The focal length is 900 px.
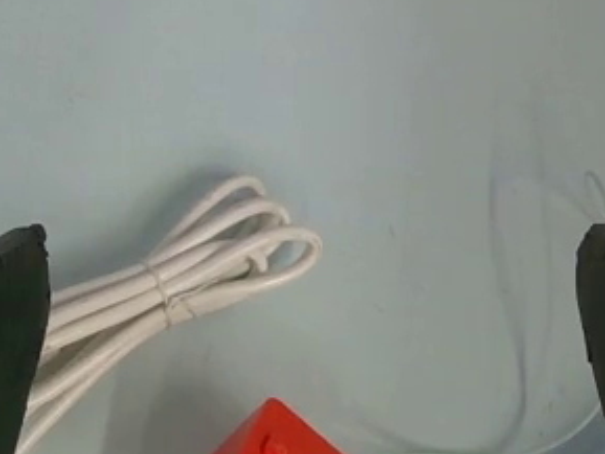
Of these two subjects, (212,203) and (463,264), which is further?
(463,264)

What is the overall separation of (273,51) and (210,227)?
0.394 ft

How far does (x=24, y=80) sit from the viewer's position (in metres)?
0.431

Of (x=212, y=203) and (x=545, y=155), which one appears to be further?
(x=545, y=155)

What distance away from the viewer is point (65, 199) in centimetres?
42.1

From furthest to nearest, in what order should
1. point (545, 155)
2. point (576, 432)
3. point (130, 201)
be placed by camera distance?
point (545, 155) > point (576, 432) > point (130, 201)

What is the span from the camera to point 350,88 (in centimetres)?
48.9

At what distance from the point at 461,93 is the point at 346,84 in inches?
2.78

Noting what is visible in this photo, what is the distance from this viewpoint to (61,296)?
373 millimetres

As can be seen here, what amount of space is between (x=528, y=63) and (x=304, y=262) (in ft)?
0.673

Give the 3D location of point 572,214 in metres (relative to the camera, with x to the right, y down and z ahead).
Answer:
(0.154, -0.008, 0.512)

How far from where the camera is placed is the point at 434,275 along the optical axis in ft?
1.548

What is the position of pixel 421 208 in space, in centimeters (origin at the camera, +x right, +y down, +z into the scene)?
(6.4, -1.1, 48.1)

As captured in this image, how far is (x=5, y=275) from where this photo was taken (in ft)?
0.429

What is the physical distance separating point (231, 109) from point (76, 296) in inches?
5.38

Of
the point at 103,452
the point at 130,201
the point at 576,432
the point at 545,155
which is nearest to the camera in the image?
the point at 103,452

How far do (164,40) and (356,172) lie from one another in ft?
0.399

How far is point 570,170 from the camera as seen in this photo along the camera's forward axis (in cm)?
52.0

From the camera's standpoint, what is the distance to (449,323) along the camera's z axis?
466 millimetres

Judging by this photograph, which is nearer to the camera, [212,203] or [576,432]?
[212,203]

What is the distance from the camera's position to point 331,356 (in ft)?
1.447

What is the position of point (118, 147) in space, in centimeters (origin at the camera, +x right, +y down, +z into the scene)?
(-8.9, -3.9, 43.7)

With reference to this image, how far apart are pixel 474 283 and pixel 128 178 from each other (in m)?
0.186
